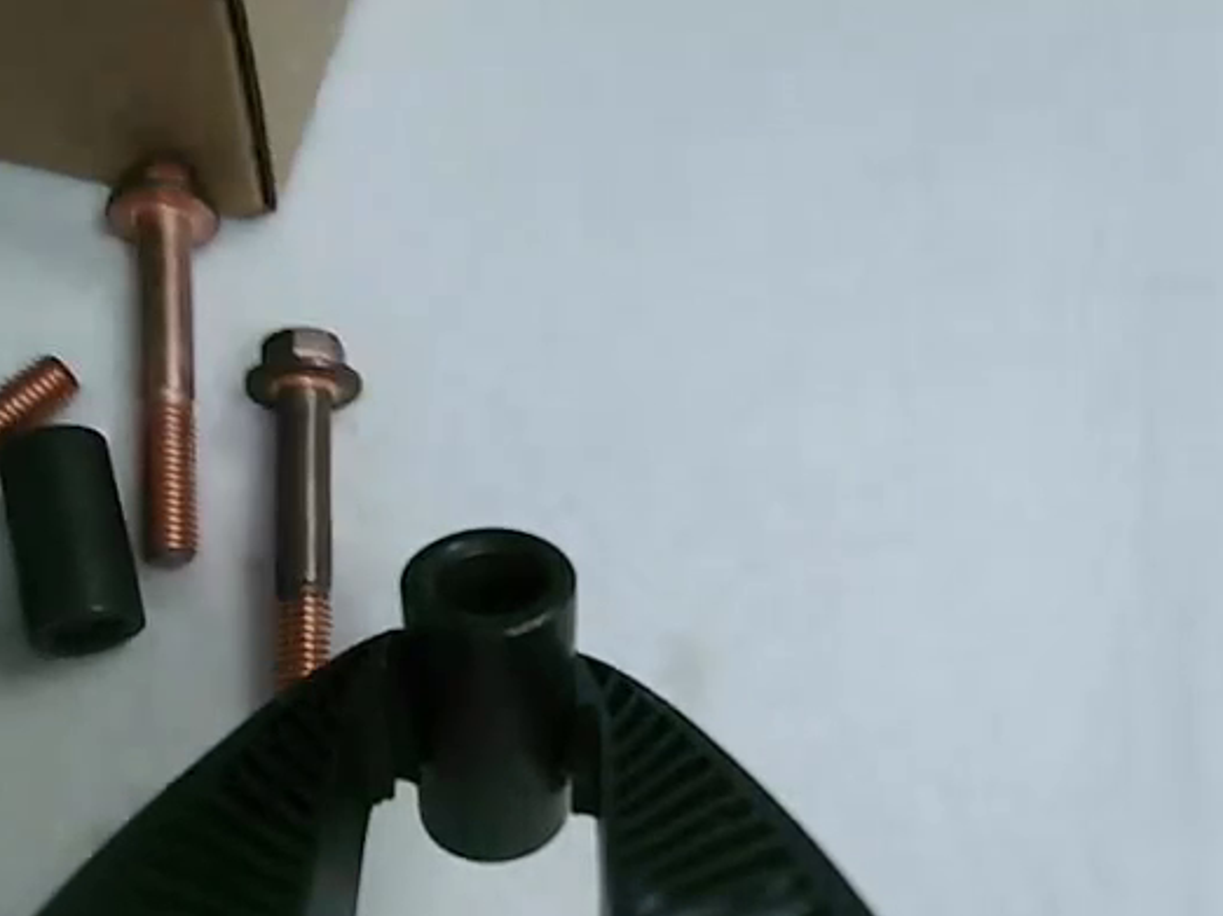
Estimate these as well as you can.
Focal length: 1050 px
**Question:** Test: the sleeve width greater than 0.04 m?
**Answer:** Nope

**Question:** Looking at this picture, how long is the sleeve? Measure in meters. Number only.
**Answer:** 0.042

**Question:** Of the two, the loose bolts and the sleeve, which is closest to the camera?
**Answer:** sleeve

